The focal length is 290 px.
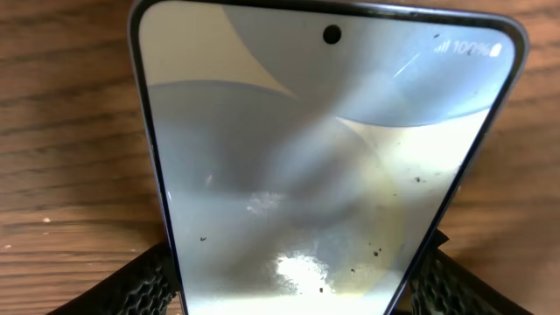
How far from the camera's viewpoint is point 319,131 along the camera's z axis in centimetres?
6.8

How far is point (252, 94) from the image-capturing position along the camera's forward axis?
0.063m

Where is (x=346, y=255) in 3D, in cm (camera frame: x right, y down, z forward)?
(2.0, 3.0, 8.8)

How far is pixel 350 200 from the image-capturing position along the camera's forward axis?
0.078 meters

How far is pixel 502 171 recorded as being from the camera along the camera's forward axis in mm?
85

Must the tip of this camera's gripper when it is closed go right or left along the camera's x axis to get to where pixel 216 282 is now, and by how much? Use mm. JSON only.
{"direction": "left", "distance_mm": 21}

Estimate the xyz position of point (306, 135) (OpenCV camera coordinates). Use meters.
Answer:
(0.006, -0.005, 0.068)

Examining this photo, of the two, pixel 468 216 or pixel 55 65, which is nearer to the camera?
pixel 55 65

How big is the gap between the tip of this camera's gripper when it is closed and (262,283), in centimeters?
1.0

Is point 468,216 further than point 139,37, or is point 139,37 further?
point 468,216

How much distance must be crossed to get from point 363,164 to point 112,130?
6.3cm

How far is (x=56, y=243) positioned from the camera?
91 mm

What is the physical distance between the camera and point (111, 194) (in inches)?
3.19

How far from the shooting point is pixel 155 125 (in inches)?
2.63

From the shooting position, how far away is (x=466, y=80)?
0.063 m

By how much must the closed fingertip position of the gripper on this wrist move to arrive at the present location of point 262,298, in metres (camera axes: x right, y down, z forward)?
(-0.005, 0.016, 0.005)

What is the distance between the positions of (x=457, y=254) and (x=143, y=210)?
4.37 inches

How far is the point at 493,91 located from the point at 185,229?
0.088m

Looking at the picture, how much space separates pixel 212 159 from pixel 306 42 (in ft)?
0.117

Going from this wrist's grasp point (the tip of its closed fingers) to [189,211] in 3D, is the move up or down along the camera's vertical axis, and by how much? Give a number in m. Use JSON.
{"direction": "up", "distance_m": 0.018}

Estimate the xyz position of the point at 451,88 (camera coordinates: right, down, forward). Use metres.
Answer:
(0.038, -0.015, 0.063)

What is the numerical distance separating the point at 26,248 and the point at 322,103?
105mm

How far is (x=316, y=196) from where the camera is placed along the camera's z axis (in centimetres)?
7.7

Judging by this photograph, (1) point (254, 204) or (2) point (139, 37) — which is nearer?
(2) point (139, 37)
